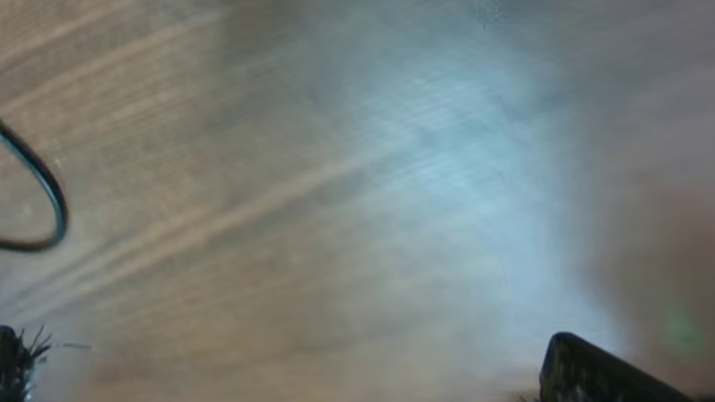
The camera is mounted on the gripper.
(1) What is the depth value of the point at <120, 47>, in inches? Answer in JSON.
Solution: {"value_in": 6.7}
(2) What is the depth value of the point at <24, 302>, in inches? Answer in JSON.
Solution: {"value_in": 11.5}
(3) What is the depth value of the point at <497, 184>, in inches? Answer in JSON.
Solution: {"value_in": 8.0}
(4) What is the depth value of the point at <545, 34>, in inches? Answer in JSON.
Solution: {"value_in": 6.3}
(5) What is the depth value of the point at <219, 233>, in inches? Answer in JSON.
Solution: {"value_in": 9.3}
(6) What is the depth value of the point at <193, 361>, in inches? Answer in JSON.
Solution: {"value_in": 12.5}
